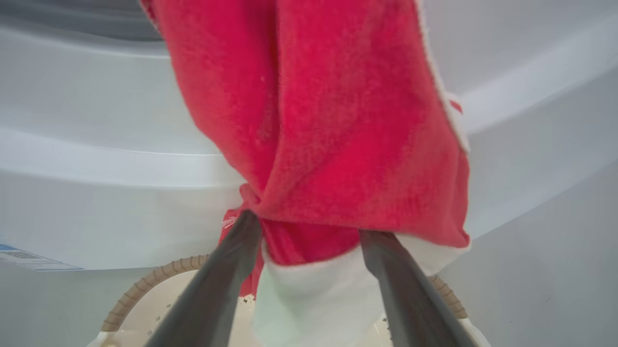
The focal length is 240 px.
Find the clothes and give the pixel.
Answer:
(329, 125)

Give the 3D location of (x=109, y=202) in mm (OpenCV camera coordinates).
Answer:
(-143, 24, 168)

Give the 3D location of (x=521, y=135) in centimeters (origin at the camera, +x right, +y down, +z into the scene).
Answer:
(12.4, -2.0, 13.2)

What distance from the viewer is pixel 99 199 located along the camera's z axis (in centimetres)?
16.4

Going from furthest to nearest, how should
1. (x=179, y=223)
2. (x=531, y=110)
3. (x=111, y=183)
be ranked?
(x=179, y=223), (x=111, y=183), (x=531, y=110)

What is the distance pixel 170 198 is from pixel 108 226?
0.081 meters

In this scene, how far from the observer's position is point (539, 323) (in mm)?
334

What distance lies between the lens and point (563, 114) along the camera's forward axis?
0.118m

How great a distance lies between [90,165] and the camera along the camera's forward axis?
5.54 inches

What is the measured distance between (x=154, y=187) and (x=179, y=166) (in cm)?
2.5

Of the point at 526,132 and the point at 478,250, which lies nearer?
the point at 526,132

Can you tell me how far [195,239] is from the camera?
220 millimetres

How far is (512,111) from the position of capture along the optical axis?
0.386ft

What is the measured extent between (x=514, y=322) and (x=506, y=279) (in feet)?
0.204

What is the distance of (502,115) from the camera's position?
12.1 centimetres

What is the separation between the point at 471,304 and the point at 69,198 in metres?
0.484

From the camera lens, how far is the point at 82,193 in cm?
15.7

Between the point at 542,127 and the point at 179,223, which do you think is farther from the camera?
the point at 179,223
